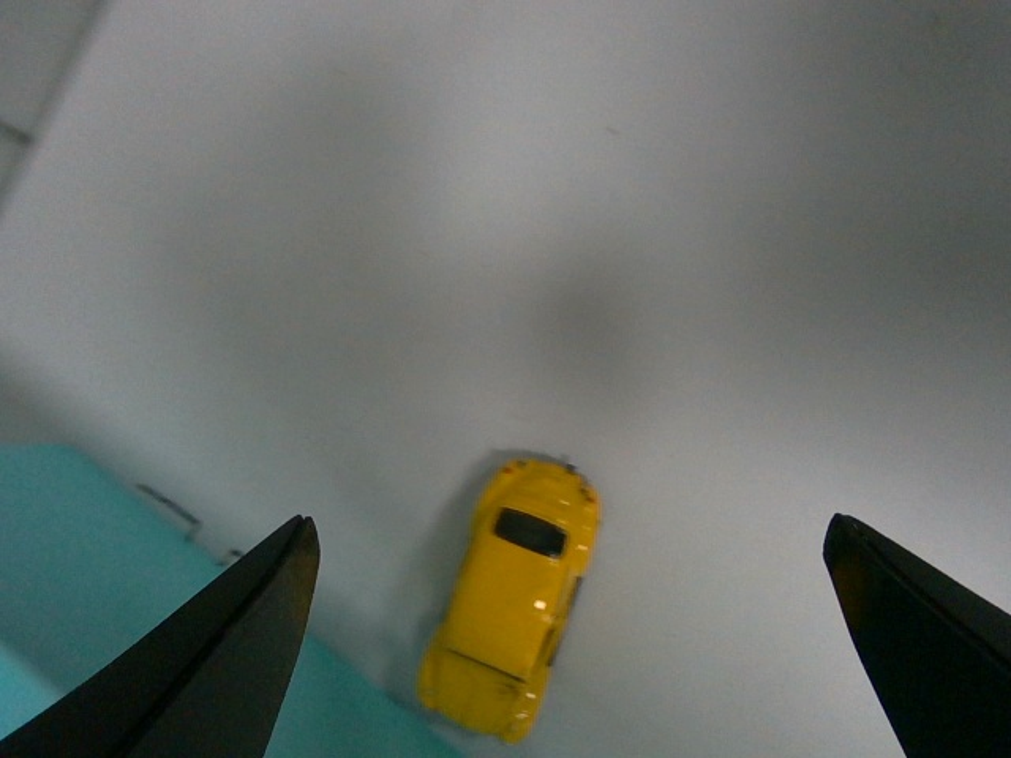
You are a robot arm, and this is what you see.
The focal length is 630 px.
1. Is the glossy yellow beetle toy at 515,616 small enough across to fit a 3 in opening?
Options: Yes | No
Yes
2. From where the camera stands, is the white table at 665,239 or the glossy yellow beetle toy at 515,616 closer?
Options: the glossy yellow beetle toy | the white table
the glossy yellow beetle toy
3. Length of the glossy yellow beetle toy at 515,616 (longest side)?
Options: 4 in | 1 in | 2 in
4 in
